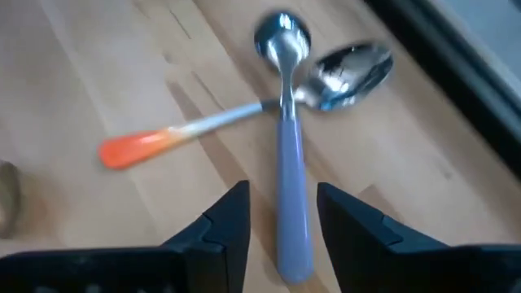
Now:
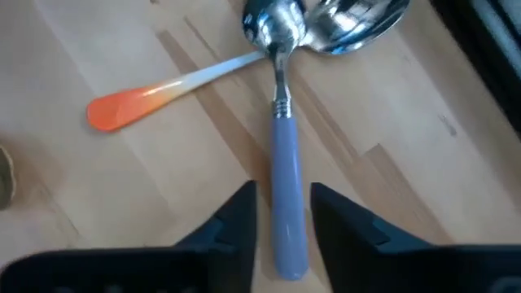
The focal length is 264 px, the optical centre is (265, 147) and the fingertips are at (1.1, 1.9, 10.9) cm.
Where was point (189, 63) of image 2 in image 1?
[195, 112]
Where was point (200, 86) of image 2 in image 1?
[206, 133]
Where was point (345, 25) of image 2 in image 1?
[333, 86]
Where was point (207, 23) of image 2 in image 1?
[213, 77]
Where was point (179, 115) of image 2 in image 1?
[184, 159]
